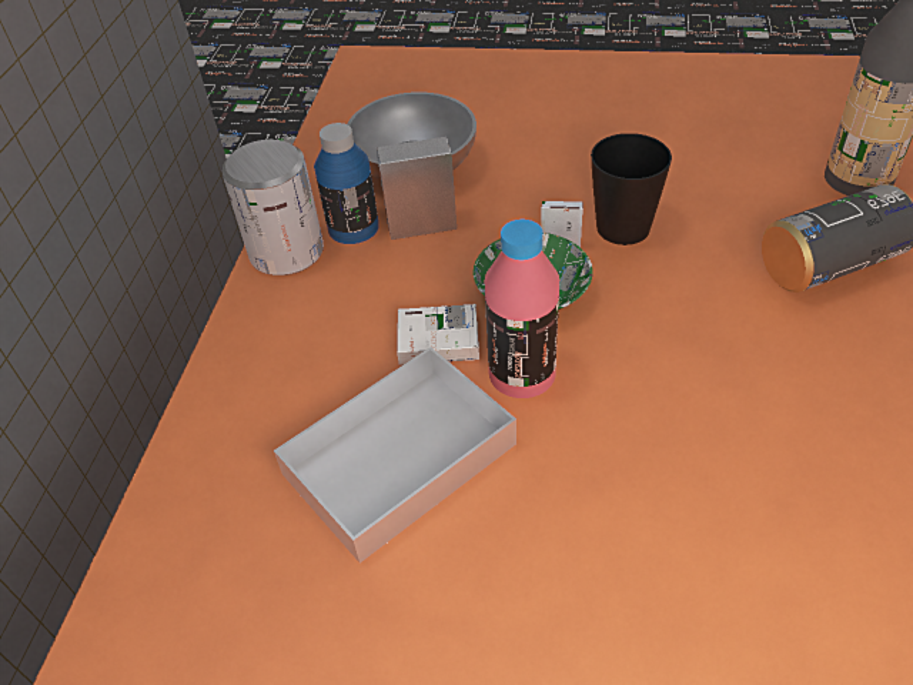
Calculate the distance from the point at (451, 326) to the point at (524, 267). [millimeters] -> 142
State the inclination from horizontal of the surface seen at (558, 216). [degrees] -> 89
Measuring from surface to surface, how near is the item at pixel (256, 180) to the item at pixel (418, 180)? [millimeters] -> 66
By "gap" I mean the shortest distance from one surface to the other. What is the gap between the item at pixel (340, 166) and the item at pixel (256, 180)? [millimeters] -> 9
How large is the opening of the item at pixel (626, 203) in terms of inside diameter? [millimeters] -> 69
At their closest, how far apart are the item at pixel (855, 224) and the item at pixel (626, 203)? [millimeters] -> 98
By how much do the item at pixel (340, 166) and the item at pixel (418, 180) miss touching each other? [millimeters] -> 9
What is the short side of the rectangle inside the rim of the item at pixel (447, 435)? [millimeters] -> 98
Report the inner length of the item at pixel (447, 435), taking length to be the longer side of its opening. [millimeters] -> 149
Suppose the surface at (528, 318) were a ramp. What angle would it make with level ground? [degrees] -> 90
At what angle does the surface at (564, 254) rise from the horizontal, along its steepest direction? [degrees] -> 45
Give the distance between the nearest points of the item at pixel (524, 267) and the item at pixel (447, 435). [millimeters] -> 26
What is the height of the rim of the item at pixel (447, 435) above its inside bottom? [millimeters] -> 30
